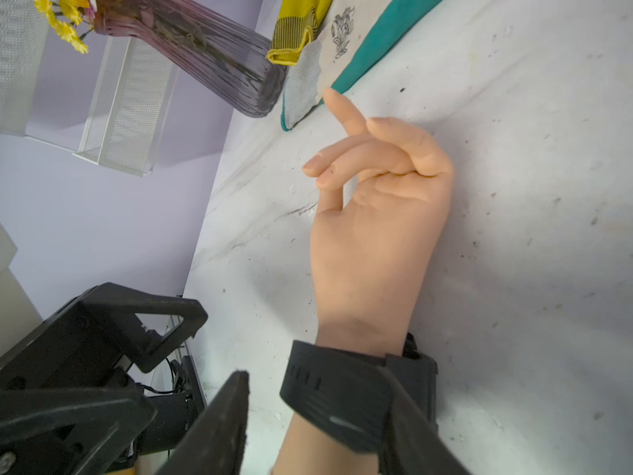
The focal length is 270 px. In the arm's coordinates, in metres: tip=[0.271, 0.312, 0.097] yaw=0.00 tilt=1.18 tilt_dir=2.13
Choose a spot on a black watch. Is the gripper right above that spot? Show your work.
Black watch: at (342, 395)
Spot straight below the gripper: (327, 383)
Offset right in the picture ≈ 0.006 m
Offset up in the picture ≈ -0.004 m
Picture right, in the arm's axes = (cos(yaw), sin(yaw)) = (cos(0.00), sin(0.00)) = (1.000, 0.000)
Picture up, in the arm's axes = (-sin(yaw), cos(yaw)) = (0.000, 1.000)
Move = offset right × picture right + offset up × picture up = 0.006 × (1.000, 0.000) + (-0.004) × (0.000, 1.000) = (0.006, -0.004) m
Target = tip + move = (0.271, 0.312) + (0.006, -0.004) = (0.277, 0.308) m
Distance to move = √(0.006² + (-0.004)²) = 0.007 m
Lined up (within 0.02 m)? 0.007 < 0.02, so yes
